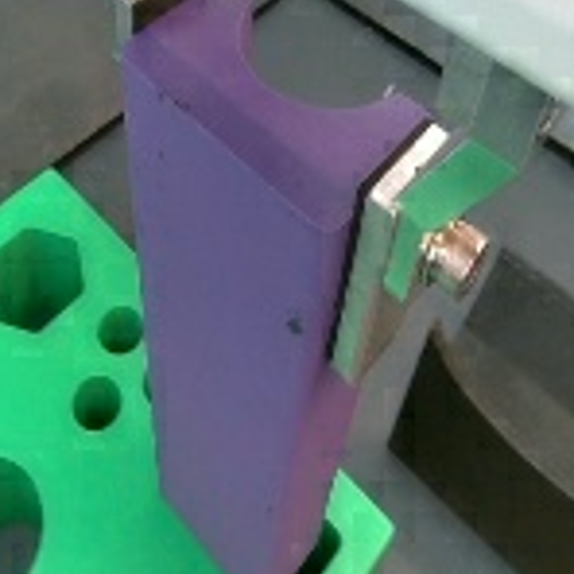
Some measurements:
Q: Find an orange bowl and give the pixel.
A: I can't see the orange bowl here.
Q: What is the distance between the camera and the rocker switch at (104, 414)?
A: This photo doesn't show any rocker switch.
